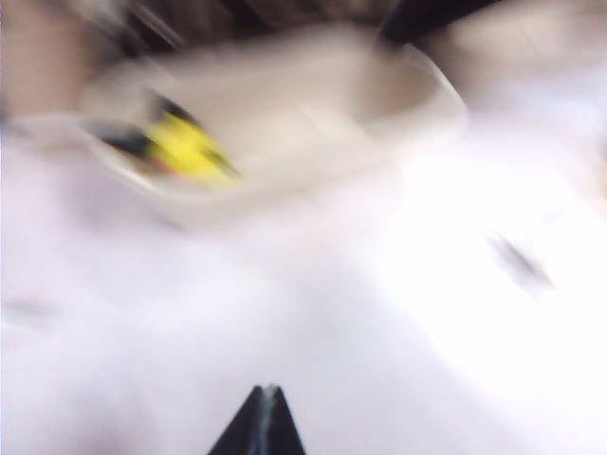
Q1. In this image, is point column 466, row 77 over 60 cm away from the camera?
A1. No.

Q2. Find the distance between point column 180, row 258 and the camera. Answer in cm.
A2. The depth is 21.9 cm.

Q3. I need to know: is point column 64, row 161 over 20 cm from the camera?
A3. Yes.

